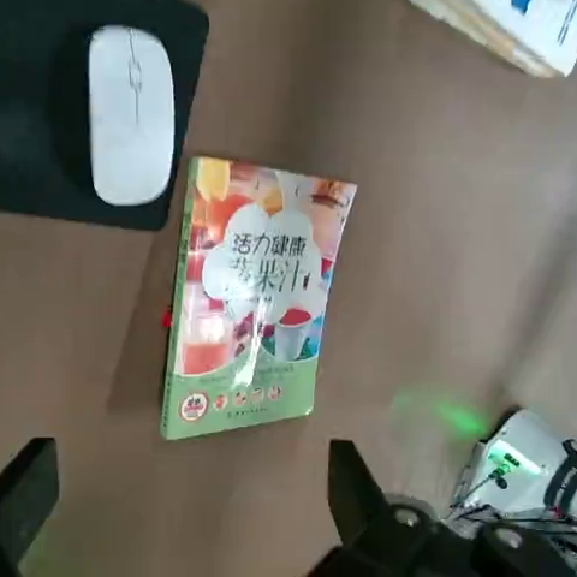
The left-right offset of the book near (x=255, y=301) with respect to the end effector is 3.5 cm to the right.
Along the gripper's pointing direction, the book near (x=255, y=301) lies ahead of the fingertips by 27.5 cm.
